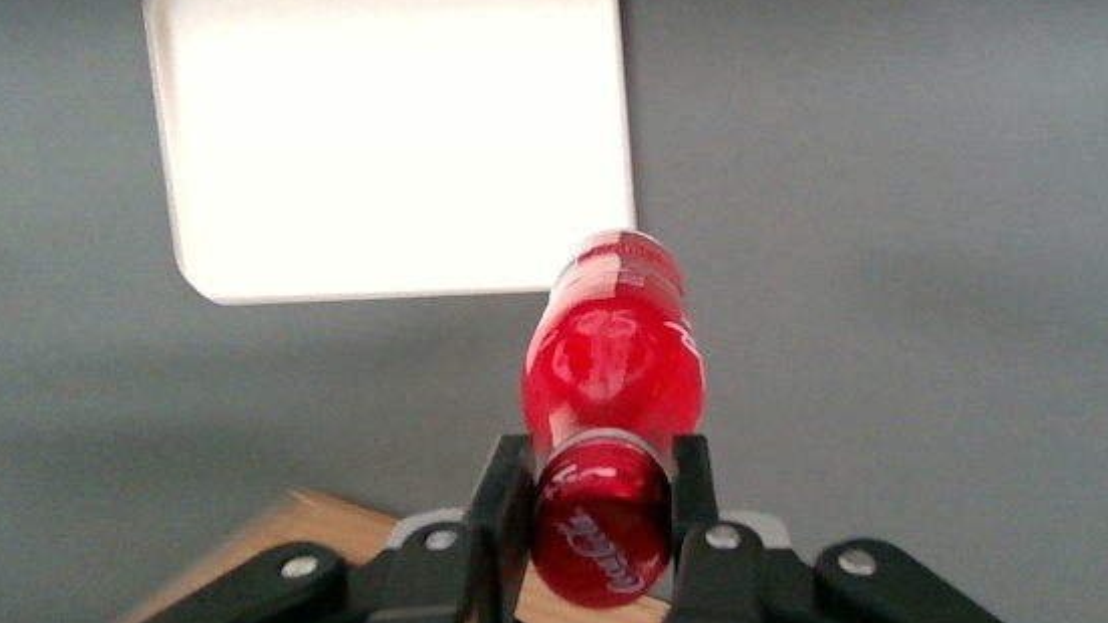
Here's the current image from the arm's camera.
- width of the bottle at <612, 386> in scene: 0.041 metres
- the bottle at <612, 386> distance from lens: 0.174 metres
